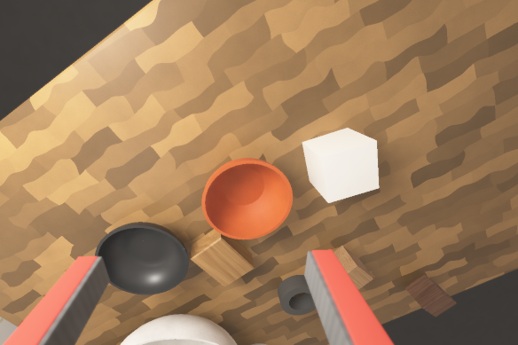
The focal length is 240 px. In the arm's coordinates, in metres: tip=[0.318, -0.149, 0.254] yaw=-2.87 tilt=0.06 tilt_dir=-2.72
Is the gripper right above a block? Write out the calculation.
Block: at (341, 164)
Spot straight below the gripper: (210, 142)
Error right in the image ≈ 0.109 m
Error up in the image ≈ -0.012 m
Image right, in the arm's axes = (cos(yaw), sin(yaw)) = (cos(-2.87), sin(-2.87)) = (-0.963, -0.268)
Image up, in the arm's axes = (-sin(yaw), cos(yaw)) = (0.268, -0.963)
Move = error right · image right + error up · image up = 0.109 · (-0.963, -0.268) + (-0.012) · (0.268, -0.963) = (-0.108, -0.018) m
New position = tip + move = (0.318, -0.149) + (-0.108, -0.018) = (0.210, -0.167) m
Length of the move = √((-0.108)² + (-0.018)²) = 0.109 m
Lined up (within 0.02 m)? 0.109 ≥ 0.02, so no
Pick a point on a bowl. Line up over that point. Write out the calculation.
Bowl: at (247, 199)
Spot straight below the gripper: (210, 142)
Error right in the image ≈ 0.034 m
Error up in the image ≈ -0.064 m
Image right, in the arm's axes = (cos(yaw), sin(yaw)) = (cos(-2.87), sin(-2.87)) = (-0.963, -0.268)
Image up, in the arm's axes = (-sin(yaw), cos(yaw)) = (0.268, -0.963)
Move = error right · image right + error up · image up = 0.034 · (-0.963, -0.268) + (-0.064) · (0.268, -0.963) = (-0.050, 0.053) m
New position = tip + move = (0.318, -0.149) + (-0.050, 0.053) = (0.268, -0.096) m
Length of the move = √((-0.050)² + 0.053²) = 0.073 m
Lined up before moving (within 0.02 m)? 0.073 ≥ 0.02, so no
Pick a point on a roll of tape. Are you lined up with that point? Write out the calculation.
Roll of tape: at (295, 302)
Spot straight below the gripper: (210, 142)
Error right in the image ≈ 0.100 m
Error up in the image ≈ -0.227 m
Image right, in the arm's axes = (cos(yaw), sin(yaw)) = (cos(-2.87), sin(-2.87)) = (-0.963, -0.268)
Image up, in the arm's axes = (-sin(yaw), cos(yaw)) = (0.268, -0.963)
Move = error right · image right + error up · image up = 0.100 · (-0.963, -0.268) + (-0.227) · (0.268, -0.963) = (-0.157, 0.192) m
New position = tip + move = (0.318, -0.149) + (-0.157, 0.192) = (0.161, 0.043) m
Length of the move = √((-0.157)² + 0.192²) = 0.248 m
Lined up (within 0.02 m)? 0.248 ≥ 0.02, so no
